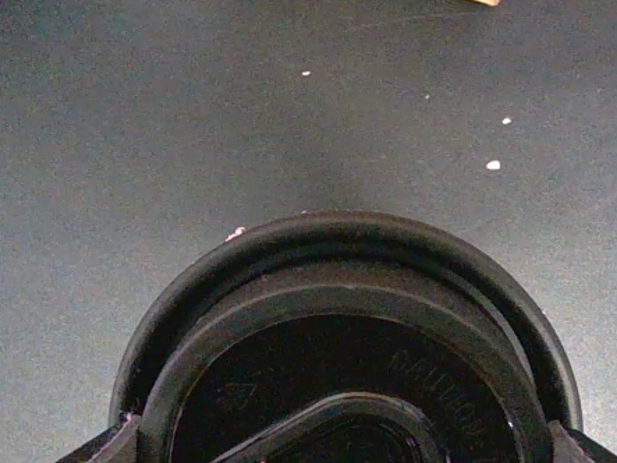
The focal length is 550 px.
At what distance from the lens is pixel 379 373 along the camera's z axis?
86mm

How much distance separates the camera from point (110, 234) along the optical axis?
21.9 cm

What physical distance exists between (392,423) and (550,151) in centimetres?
15.7

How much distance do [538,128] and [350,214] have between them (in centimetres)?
14.2

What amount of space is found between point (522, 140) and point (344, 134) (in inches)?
2.69

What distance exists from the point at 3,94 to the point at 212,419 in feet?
0.621

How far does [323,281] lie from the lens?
0.085m

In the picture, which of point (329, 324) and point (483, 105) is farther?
point (483, 105)

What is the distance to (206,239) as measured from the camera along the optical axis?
8.51 inches

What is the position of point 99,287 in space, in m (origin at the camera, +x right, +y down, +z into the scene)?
(-0.082, 0.023, 0.219)

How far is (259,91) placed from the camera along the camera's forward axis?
0.215 m

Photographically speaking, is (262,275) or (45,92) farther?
(45,92)

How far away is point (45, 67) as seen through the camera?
222mm

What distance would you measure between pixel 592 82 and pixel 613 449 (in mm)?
144

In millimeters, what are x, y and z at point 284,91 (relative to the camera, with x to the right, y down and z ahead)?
(-9, -53, 214)

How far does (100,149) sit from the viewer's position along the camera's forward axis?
8.65 inches

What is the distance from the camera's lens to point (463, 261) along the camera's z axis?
0.094m

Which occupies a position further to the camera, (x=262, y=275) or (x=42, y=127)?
(x=42, y=127)

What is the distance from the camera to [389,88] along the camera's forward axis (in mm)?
211

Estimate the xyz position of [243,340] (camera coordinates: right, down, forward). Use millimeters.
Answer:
(-10, 17, 87)
